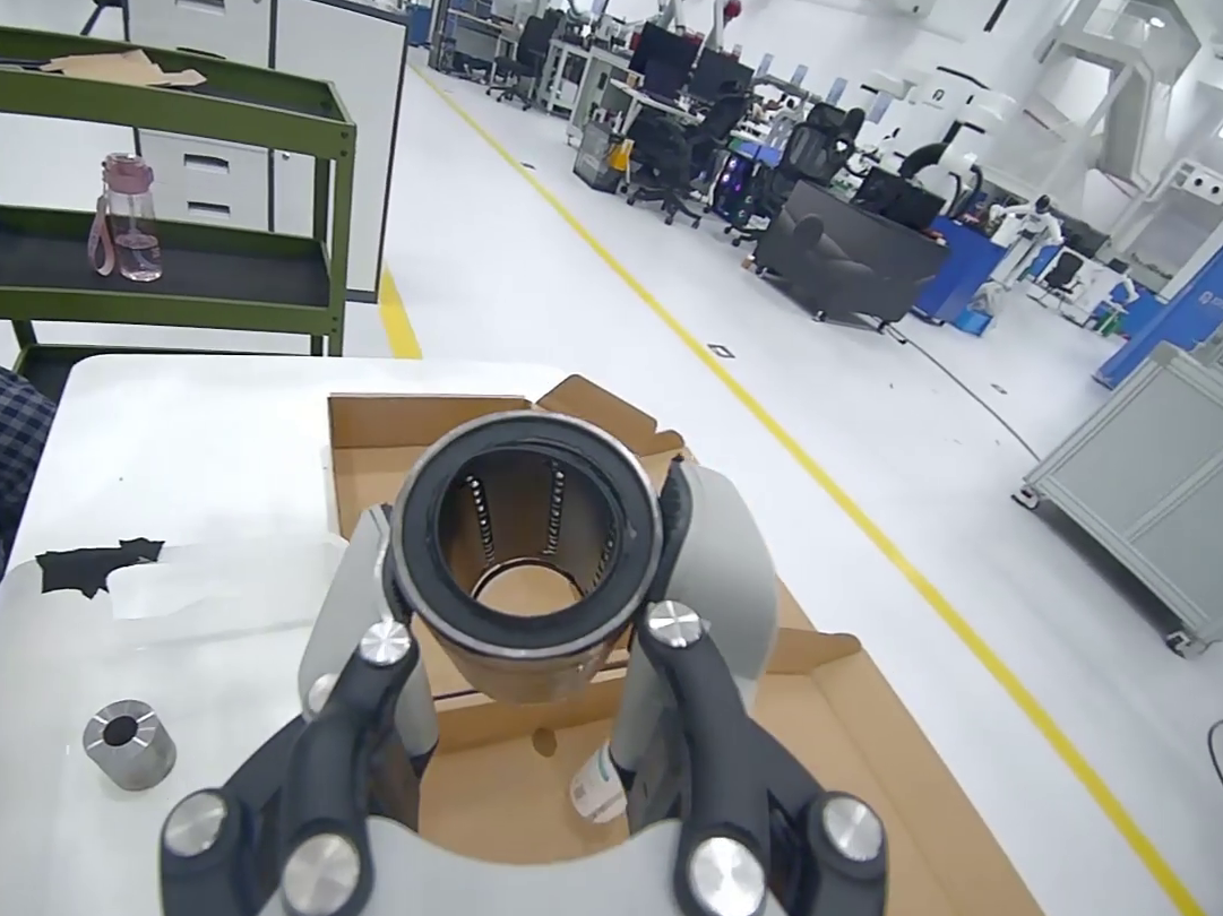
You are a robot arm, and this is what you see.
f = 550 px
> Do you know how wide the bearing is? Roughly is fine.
2 inches
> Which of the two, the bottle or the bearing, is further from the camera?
the bottle
